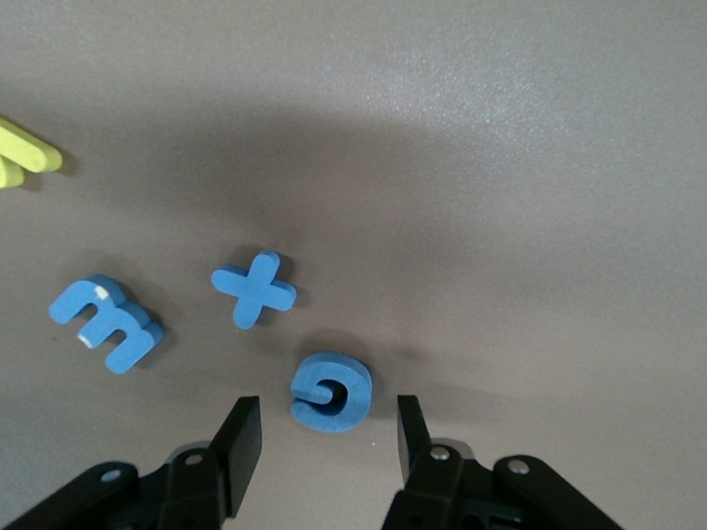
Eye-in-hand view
Seen from the camera, pixel [589, 210] lies at a depth of 146 mm.
Pixel [138, 53] sits 137 mm from the camera.
From the lens, pixel [328, 478] is about 182 mm away.
The straight-line distance between pixel [589, 210] and pixel [440, 319] is 64 mm.
From the lens, pixel [579, 332] is about 159 mm away.
As far as I can tell, pixel [440, 319] is 160 mm from the camera.
The depth at pixel [579, 83] is 135 mm.
